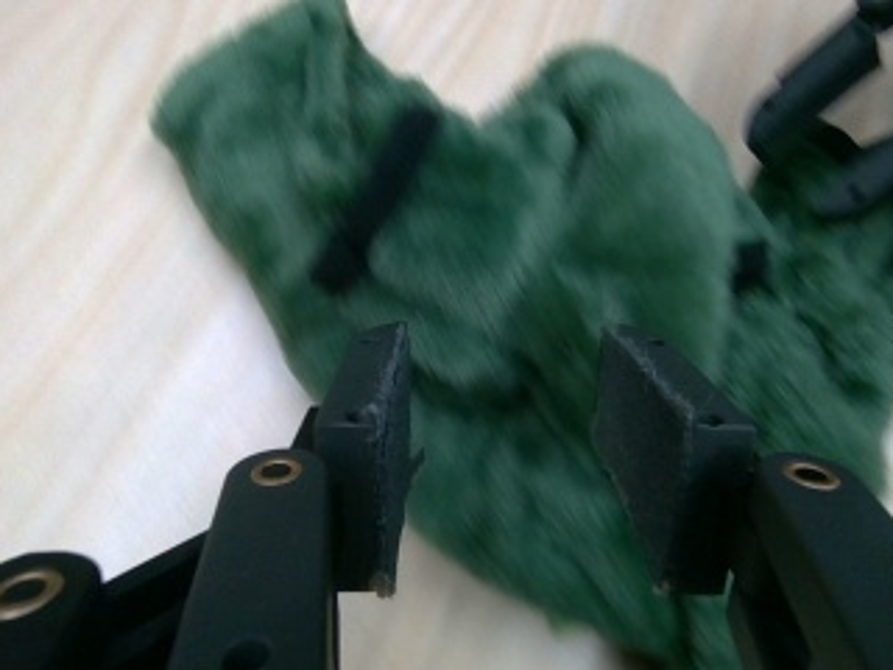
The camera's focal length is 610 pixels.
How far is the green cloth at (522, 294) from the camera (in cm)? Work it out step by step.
Actual size ≈ 13.1 cm
Opposite edges: (430, 541), (613, 52)
Size in pixels = √((613 - 430)² + (541 - 52)²) = 522 px
Depth = focal length × actual size / size in pixels = 610 × 13.1 / 522 = 15.3 cm
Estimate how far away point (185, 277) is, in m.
0.189
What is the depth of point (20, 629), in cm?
5.0
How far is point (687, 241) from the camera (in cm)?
13.0
